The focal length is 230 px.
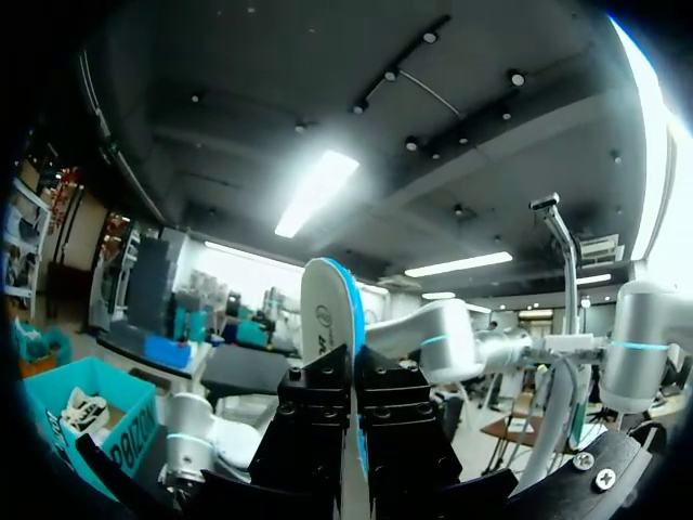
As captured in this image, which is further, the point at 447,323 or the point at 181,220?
the point at 181,220

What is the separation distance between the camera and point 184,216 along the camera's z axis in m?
4.226

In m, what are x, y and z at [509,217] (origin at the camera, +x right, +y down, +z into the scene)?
(2.389, -0.796, 2.941)

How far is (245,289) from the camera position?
16.091 ft

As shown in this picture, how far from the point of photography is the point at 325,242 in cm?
446.3

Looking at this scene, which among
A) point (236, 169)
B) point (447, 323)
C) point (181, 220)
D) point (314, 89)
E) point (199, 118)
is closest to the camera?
point (447, 323)

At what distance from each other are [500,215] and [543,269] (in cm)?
205.4

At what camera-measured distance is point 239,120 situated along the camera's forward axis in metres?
2.176

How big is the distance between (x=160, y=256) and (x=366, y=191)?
2669mm

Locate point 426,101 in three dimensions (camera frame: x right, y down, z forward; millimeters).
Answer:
(660, -1587, 1678)

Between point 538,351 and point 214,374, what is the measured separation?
160.0 centimetres

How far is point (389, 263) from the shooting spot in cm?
540.4

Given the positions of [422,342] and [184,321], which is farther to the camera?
[184,321]

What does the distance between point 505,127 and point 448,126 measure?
668 mm

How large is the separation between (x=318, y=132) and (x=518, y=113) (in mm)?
2111

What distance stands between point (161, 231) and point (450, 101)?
622.5 centimetres

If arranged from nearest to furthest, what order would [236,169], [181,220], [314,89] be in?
[314,89] < [236,169] < [181,220]

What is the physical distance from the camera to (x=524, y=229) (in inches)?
121.11

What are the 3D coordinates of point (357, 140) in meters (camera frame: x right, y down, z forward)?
(0.014, -1.467, 2.337)

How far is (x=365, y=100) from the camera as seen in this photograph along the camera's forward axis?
179.8cm

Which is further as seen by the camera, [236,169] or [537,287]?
[537,287]

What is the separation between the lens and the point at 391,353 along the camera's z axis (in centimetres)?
51.3

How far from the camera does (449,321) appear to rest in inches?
17.41
